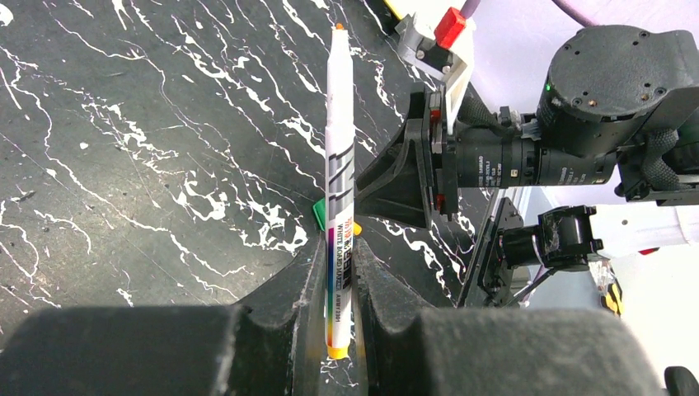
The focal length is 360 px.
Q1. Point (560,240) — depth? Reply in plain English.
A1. Judging by eye, point (560,240) is 488 millimeters from the camera.

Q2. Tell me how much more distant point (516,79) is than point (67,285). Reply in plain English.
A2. Seen from the camera, point (516,79) lies further off than point (67,285) by about 443 millimeters.

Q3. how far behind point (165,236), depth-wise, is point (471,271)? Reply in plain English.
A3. Along the optical axis, point (471,271) is offset behind point (165,236) by 252 millimeters.

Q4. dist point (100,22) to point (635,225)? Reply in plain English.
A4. A straight line from point (100,22) to point (635,225) would be 595 millimeters long.

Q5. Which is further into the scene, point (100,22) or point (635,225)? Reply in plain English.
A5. Comparing point (635,225) and point (100,22), the more distant object is point (635,225).

